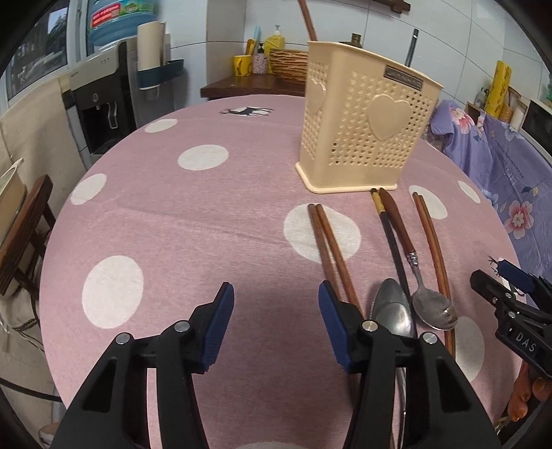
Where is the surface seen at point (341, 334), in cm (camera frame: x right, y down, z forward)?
(2.7, 4.2, 7.6)

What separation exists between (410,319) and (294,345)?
3.39 inches

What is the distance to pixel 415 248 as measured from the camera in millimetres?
184

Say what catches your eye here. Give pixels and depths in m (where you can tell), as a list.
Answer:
- wooden chair (20,235)
- cream perforated utensil holder (364,127): 0.170 m
- black-handled spoon (393,304): 0.126 m
- water dispenser (100,93)
- wood-handled spoon (431,304): 0.132 m
- round table (172,214): 0.190 m

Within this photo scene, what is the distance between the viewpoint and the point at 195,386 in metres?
0.099

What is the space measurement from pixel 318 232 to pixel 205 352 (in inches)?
5.48

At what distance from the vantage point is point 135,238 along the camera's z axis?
16.8 centimetres

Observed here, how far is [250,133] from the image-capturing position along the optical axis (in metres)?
0.314

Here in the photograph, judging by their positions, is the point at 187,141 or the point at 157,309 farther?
the point at 187,141

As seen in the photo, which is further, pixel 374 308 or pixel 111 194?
pixel 111 194

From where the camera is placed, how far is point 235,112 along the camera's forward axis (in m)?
0.387

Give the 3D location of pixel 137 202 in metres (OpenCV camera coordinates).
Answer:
(-0.154, -0.033, 0.198)

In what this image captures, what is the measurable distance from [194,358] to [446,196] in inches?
14.94

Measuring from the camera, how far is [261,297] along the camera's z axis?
14.5 centimetres

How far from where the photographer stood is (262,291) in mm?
148

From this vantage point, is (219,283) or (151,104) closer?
(219,283)

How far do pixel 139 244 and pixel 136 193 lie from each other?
3.22 inches

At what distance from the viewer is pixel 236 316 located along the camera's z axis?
0.134m
